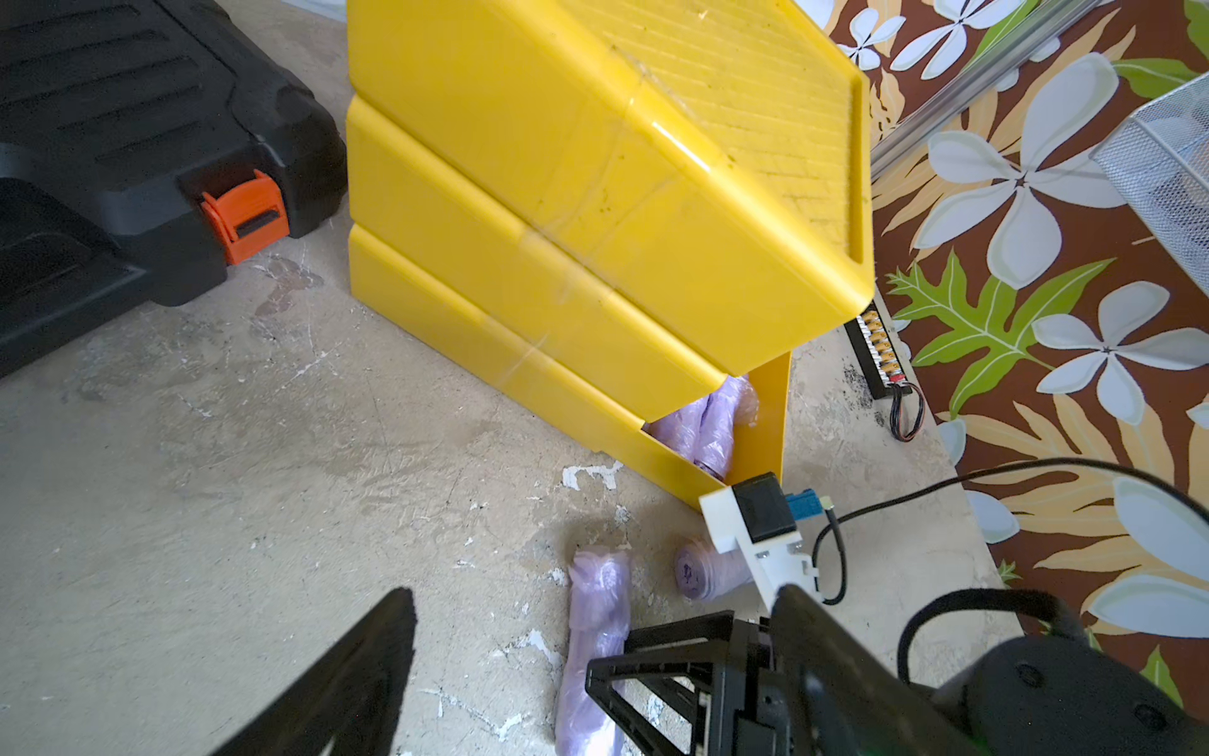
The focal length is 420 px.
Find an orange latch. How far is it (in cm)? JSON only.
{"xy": [245, 213], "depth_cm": 22.7}
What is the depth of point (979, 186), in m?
0.62
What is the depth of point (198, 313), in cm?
24.6
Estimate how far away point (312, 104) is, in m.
0.25
